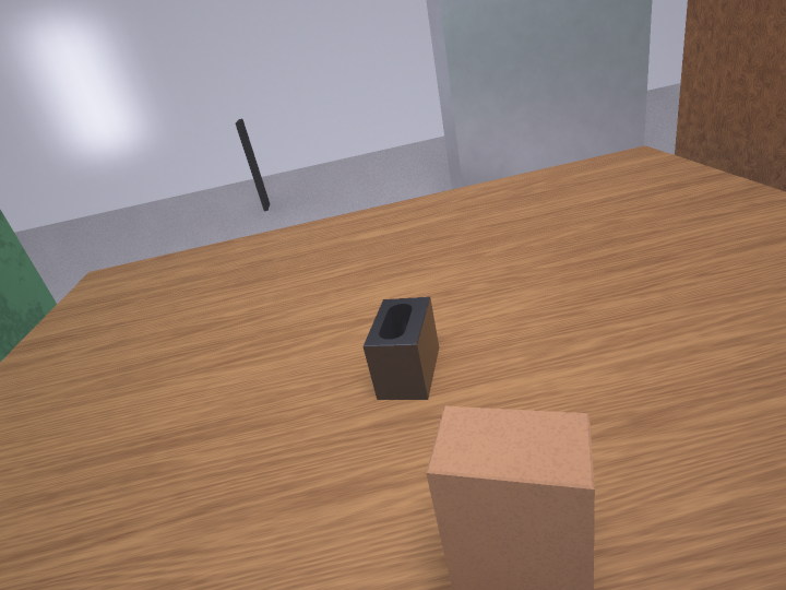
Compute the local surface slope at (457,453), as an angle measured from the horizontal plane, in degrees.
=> 0 degrees
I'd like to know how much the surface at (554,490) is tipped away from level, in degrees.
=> 88 degrees
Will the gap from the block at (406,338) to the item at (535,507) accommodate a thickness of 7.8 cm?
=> yep
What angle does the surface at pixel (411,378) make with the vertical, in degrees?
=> 0 degrees
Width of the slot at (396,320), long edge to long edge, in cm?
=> 2.0 cm
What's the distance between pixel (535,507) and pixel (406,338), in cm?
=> 18.5 cm
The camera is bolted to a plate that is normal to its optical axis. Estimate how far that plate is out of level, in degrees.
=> 62 degrees
